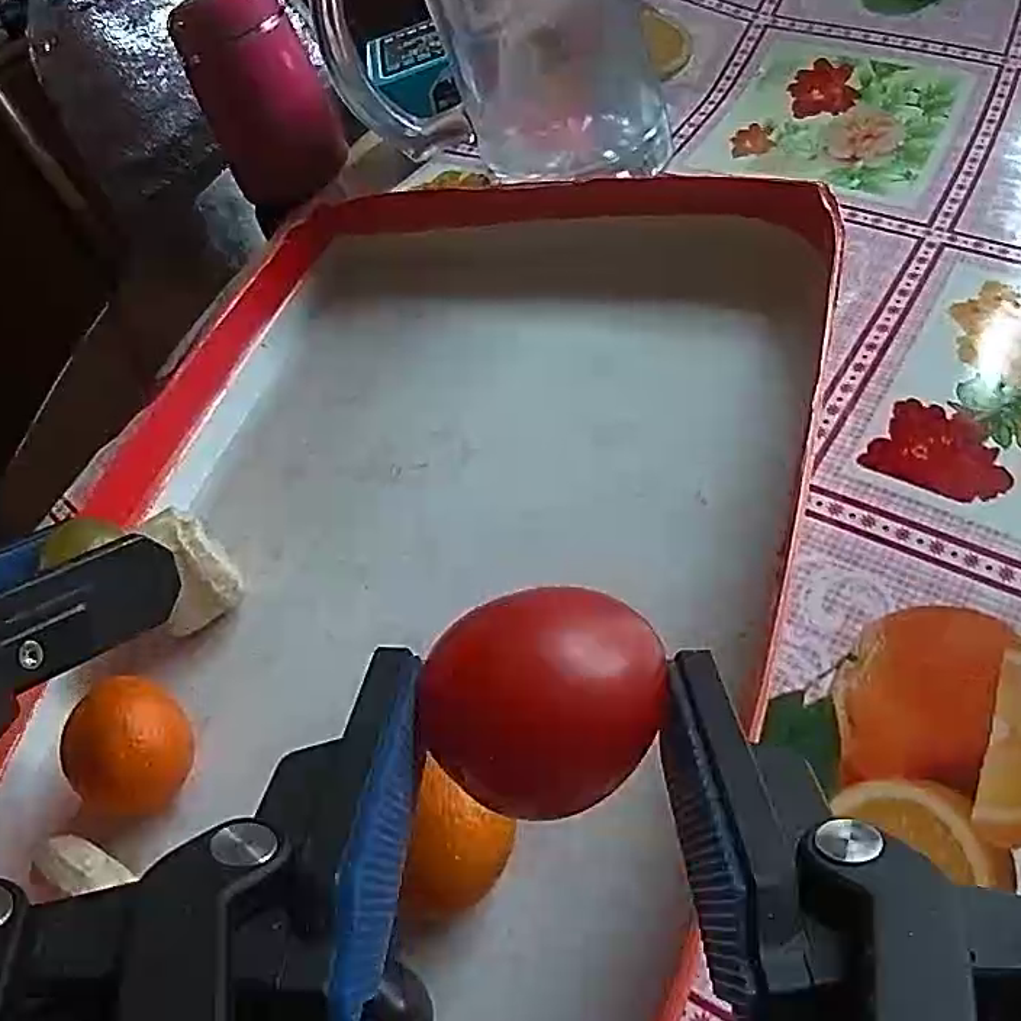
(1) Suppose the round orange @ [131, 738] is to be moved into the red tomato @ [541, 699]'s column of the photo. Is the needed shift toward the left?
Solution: No.
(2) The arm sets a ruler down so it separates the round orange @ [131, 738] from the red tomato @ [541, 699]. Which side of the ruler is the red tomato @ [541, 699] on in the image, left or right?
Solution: Right.
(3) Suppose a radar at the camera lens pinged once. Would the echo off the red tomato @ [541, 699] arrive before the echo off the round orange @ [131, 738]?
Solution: Yes.
